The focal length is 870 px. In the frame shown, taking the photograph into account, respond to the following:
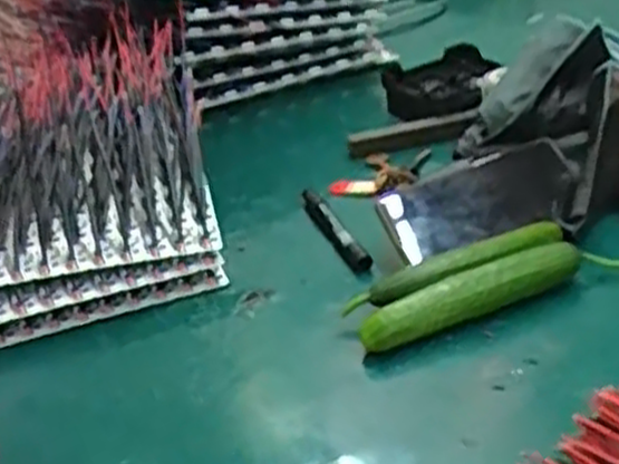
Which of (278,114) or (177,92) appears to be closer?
(177,92)

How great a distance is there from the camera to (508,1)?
1297 mm

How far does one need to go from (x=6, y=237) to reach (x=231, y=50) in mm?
405

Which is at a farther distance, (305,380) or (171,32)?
(171,32)

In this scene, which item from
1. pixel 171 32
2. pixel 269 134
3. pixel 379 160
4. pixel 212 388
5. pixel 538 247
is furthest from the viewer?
pixel 269 134

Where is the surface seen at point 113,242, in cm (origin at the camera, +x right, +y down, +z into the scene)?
(-15.2, 0.8, 68.0)

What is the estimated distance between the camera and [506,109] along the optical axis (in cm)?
71.0

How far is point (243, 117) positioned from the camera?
1041 mm

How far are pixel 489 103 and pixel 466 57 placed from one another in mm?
275

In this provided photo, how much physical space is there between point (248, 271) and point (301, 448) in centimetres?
18.2

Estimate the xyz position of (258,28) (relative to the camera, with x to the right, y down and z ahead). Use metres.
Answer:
(-0.058, -0.230, 0.990)

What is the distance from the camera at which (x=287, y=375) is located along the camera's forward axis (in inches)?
22.63

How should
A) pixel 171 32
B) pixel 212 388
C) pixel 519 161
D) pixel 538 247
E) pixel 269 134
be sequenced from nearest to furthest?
pixel 212 388 < pixel 538 247 < pixel 519 161 < pixel 171 32 < pixel 269 134

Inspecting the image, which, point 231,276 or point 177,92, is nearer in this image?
point 231,276

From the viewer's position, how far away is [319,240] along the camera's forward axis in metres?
0.72

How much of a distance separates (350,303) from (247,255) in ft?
0.47

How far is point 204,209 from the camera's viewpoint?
716mm

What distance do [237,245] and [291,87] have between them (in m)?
0.37

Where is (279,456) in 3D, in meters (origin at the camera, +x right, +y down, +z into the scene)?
(-0.019, 0.140, 0.546)

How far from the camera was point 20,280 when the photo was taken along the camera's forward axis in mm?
653

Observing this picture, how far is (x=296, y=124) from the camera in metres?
1.05

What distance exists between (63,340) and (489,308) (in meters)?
0.31

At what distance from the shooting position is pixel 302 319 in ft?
2.05
